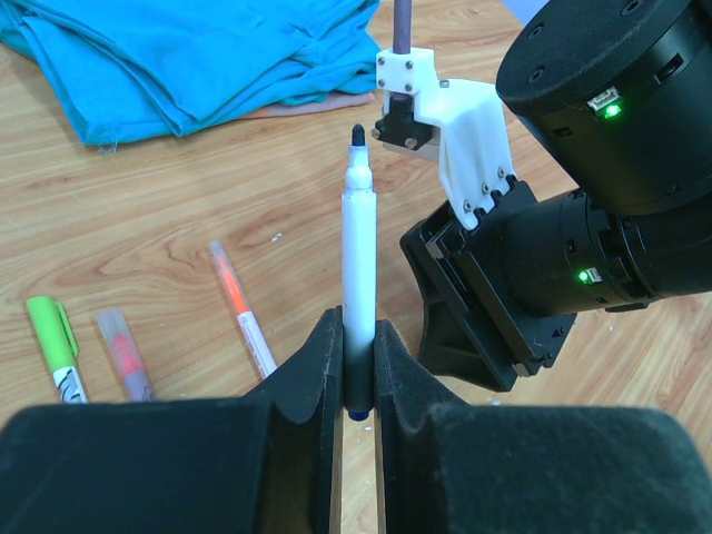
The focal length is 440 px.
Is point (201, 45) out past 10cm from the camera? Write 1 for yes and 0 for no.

1

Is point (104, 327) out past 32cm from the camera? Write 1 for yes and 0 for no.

0

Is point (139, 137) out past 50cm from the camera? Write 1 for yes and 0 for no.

0

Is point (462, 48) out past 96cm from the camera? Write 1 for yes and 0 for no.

0

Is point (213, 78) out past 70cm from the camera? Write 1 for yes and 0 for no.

0

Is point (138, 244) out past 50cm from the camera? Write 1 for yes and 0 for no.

0

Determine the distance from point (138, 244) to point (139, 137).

7.5cm

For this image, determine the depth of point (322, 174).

35.0cm

